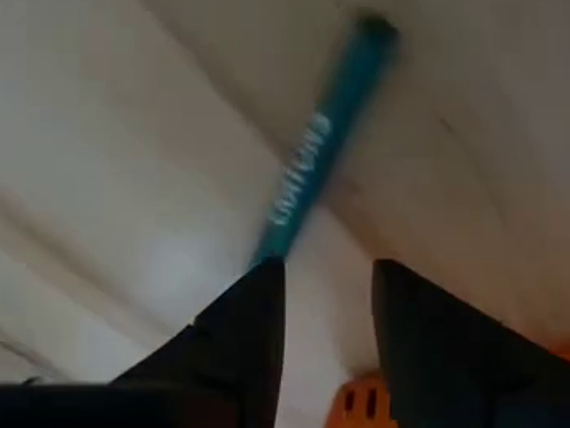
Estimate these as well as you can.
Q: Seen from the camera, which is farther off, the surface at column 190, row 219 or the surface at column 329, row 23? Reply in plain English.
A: The surface at column 190, row 219, I'd say.
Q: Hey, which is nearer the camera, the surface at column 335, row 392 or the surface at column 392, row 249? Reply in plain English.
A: The surface at column 392, row 249, I think.
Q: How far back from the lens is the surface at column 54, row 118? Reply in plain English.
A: Looks like 118 millimeters.
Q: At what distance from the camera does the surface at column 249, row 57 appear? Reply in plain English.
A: It's 100 millimeters away.
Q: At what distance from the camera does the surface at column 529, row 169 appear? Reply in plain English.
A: I'd say 108 millimeters.
